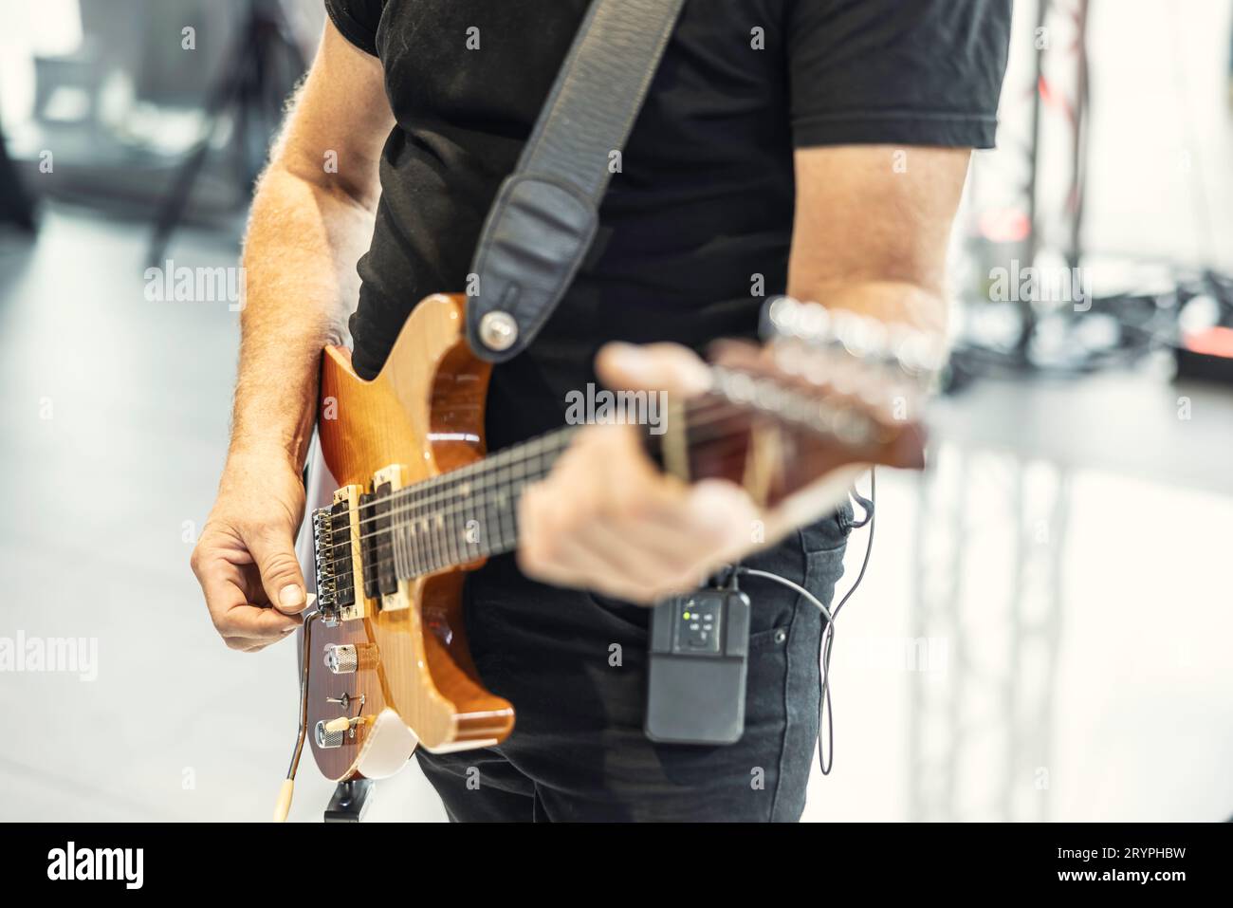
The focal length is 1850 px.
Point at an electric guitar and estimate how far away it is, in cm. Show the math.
Pixel: (469, 502)
Edge pixels: (306, 620), (908, 335)
Apparent size = sqrt((908 - 306)^2 + (620 - 335)^2) = 666 px
True size: about 55.4 cm
Depth = focal length * true size / apparent size = 1850 * 55.4 / 666 = 153.9 cm
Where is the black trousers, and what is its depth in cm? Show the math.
Pixel: (605, 701)
Edge pixels: (417, 752), (817, 664)
Apparent size = sqrt((817 - 417)^2 + (752 - 664)^2) = 410 px
True size: about 34.9 cm
Depth = focal length * true size / apparent size = 1850 * 34.9 / 410 = 157.5 cm
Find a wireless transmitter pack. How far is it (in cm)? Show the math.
Pixel: (698, 668)
Edge pixels: (689, 743), (709, 588)
Apparent size = sqrt((709 - 689)^2 + (743 - 588)^2) = 156 px
True size: about 12.8 cm
Depth = focal length * true size / apparent size = 1850 * 12.8 / 156 = 151.8 cm
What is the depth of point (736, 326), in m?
1.492
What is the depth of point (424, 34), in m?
1.585
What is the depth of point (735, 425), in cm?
119.2
